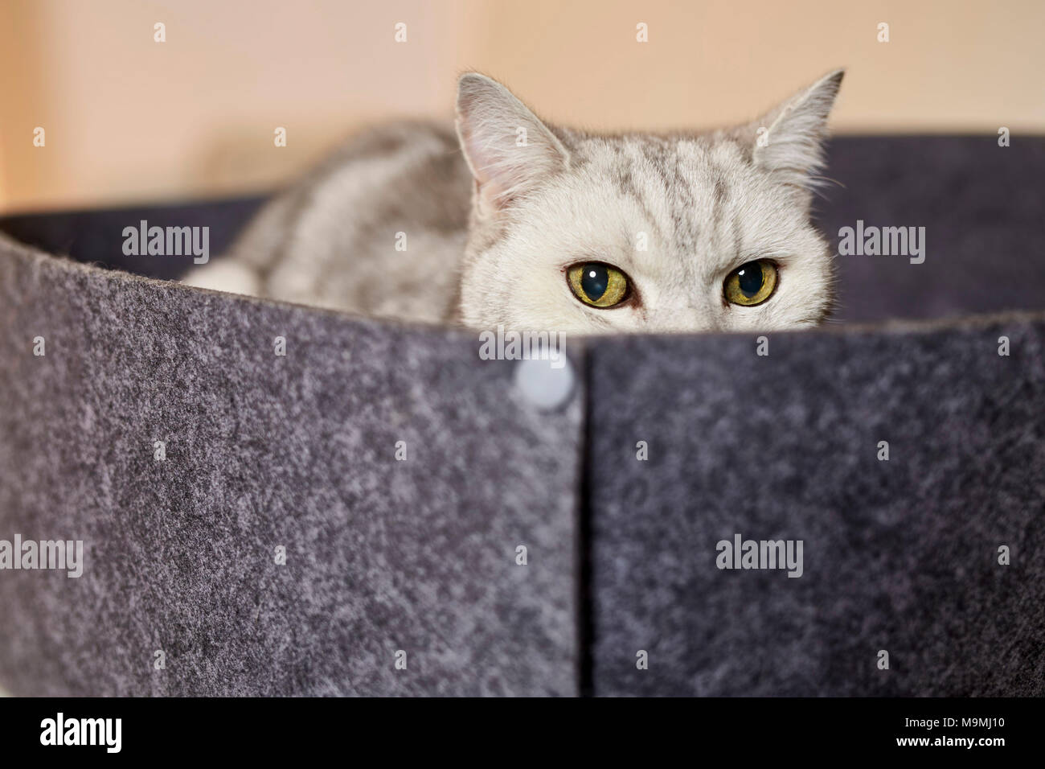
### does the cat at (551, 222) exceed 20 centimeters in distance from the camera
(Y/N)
Y

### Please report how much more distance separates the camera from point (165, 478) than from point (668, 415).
roughly 5.3 centimeters

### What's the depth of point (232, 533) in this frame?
roughly 33.0 centimeters

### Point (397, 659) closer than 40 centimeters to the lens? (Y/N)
Y

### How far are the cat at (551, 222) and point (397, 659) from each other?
roughly 15.0 centimeters

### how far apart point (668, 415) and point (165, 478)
roughly 14.1 centimeters

